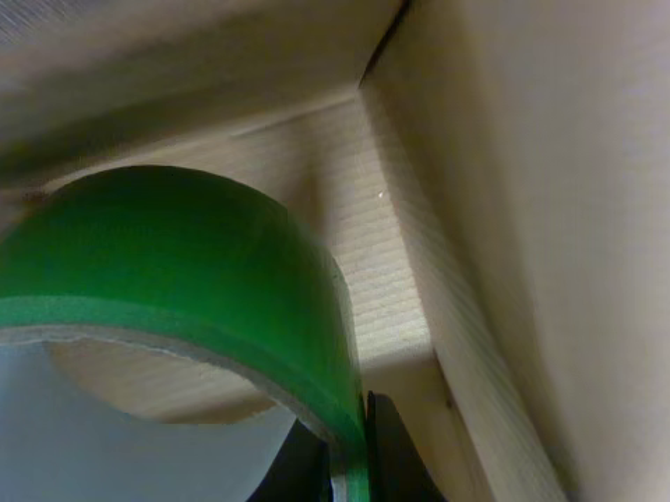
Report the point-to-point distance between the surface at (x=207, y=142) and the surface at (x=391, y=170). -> 0.061 metres
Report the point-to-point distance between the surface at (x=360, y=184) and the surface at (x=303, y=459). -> 0.099 metres
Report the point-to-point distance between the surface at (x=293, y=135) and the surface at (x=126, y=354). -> 0.098 metres
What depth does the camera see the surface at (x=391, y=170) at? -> 0.149 metres
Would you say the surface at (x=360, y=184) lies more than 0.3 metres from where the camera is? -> no
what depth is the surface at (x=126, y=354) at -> 0.164 metres
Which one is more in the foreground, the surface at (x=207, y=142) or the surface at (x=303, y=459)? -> the surface at (x=303, y=459)
